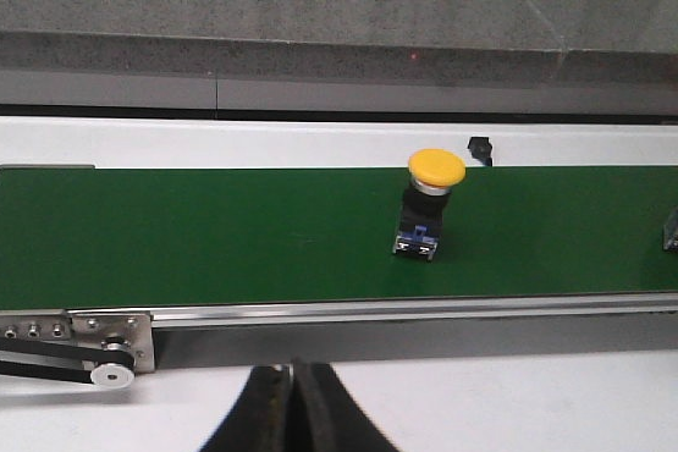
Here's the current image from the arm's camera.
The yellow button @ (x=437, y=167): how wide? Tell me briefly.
For the yellow button @ (x=437, y=167), the width is 3.7 centimetres.
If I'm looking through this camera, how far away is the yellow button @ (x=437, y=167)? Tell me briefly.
The yellow button @ (x=437, y=167) is at a depth of 40.7 centimetres.
